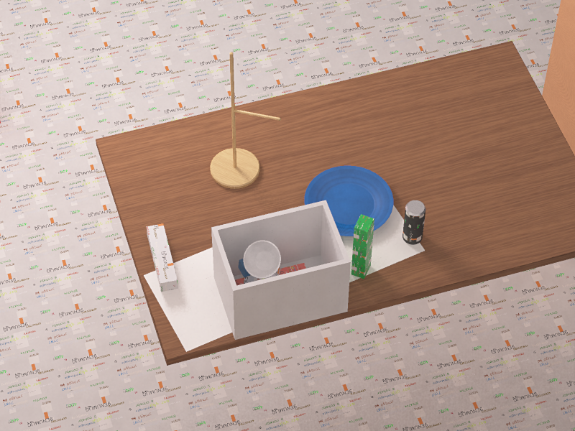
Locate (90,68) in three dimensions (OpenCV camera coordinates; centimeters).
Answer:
(-69.3, -51.8, 574.5)

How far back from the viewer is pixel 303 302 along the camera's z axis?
4.086 metres

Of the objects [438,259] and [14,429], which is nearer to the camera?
[438,259]

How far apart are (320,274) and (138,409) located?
3.752 feet

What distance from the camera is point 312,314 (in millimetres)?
4143

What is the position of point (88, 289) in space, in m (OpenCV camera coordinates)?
(-0.632, 0.236, 5.179)

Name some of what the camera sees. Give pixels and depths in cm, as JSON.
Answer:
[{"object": "box", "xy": [362, 246], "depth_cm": 413.2}]

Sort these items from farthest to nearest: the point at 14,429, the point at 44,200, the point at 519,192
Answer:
1. the point at 44,200
2. the point at 14,429
3. the point at 519,192

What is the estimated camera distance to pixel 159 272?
4203 mm

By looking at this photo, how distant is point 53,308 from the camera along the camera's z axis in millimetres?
5135

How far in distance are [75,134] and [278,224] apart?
5.360 feet

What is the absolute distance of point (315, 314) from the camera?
4148mm

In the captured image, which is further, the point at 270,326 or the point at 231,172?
the point at 231,172

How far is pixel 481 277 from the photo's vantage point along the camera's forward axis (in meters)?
4.252

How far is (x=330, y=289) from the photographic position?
13.362ft

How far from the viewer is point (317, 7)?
19.457 ft

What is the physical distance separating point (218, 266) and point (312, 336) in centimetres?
103.9

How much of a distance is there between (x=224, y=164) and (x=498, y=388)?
1.174 meters
